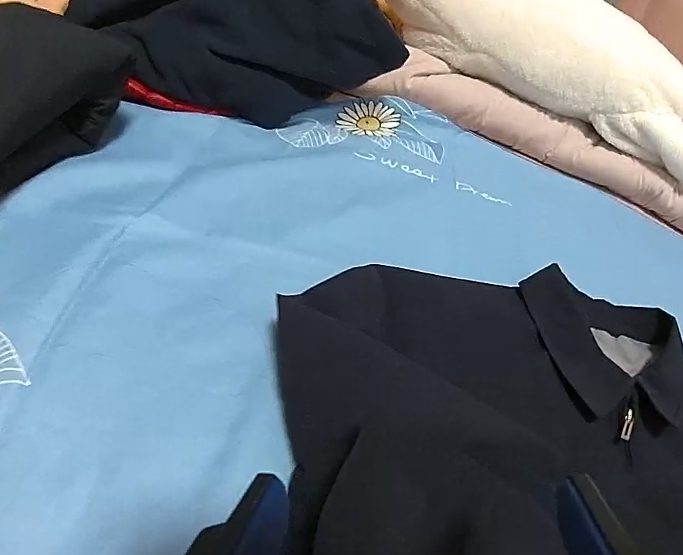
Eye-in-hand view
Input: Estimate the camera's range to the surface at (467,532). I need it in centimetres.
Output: 17.7 cm
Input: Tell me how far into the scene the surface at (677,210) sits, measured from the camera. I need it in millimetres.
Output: 577 mm
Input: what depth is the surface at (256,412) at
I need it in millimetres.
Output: 238 mm
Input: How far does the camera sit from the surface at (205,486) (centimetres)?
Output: 20.2 cm
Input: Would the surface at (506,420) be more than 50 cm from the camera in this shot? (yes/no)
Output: no
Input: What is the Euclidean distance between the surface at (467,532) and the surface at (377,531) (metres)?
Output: 0.040 m
